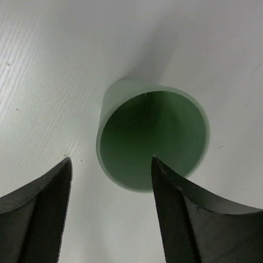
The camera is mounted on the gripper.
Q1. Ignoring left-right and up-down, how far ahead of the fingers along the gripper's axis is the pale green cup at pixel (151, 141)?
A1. approximately 6.5 cm

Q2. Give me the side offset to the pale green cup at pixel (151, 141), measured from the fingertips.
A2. right: 4.4 cm

